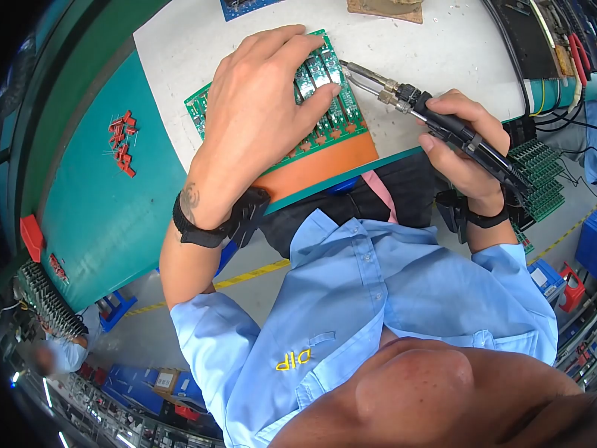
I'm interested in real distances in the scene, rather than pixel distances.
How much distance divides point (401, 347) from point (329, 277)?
288 millimetres

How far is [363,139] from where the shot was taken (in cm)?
22.8

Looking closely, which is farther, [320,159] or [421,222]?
[421,222]

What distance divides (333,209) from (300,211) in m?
0.070

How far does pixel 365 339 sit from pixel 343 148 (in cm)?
20.0

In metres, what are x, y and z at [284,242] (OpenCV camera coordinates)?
(-0.030, 0.042, 0.512)

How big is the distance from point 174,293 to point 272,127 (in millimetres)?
240

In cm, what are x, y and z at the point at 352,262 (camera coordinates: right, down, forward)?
(8.7, 6.3, 36.3)

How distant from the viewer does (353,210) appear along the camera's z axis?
1.539 ft

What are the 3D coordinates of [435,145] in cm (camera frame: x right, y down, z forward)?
(11.7, -6.9, 16.5)

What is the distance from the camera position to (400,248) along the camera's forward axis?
359mm

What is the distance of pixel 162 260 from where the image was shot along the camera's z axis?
24.7 centimetres

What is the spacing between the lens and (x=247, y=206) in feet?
0.764

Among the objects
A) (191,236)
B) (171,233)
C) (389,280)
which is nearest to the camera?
(191,236)

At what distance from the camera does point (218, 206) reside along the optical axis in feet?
0.596

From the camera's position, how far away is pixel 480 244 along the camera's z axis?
0.924 feet

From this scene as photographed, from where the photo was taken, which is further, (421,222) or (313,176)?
(421,222)

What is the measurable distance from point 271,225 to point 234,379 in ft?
1.101

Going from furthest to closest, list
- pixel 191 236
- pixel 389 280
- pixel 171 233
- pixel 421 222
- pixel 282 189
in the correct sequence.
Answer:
pixel 421 222 > pixel 389 280 > pixel 282 189 > pixel 171 233 > pixel 191 236

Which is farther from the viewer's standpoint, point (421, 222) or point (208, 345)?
point (421, 222)

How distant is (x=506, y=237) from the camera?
0.798 feet

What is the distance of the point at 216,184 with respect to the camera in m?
0.168

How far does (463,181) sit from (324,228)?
320 millimetres
